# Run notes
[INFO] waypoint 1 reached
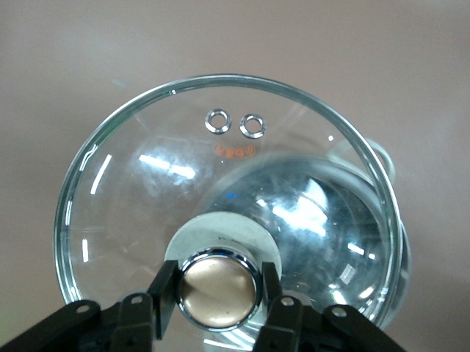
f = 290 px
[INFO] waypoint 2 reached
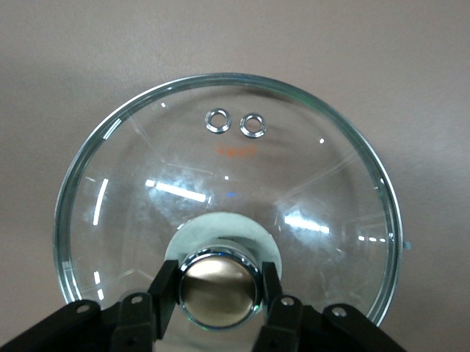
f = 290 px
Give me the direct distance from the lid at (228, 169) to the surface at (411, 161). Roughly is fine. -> 141 mm
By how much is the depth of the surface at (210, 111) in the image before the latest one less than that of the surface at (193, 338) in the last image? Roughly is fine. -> 45 mm
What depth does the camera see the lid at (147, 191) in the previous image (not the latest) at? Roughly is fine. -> 210 mm
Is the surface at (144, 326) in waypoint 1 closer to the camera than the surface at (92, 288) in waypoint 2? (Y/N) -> Y
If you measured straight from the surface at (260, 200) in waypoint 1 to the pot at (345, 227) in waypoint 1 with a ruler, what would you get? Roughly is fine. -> 66 mm
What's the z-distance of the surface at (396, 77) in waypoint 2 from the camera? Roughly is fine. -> 206 mm
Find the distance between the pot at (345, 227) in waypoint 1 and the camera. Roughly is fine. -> 209 mm
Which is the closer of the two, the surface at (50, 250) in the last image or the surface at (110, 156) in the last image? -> The surface at (110, 156) in the last image
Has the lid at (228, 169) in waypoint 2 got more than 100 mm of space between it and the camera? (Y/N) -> Y
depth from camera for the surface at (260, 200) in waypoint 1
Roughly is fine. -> 208 mm
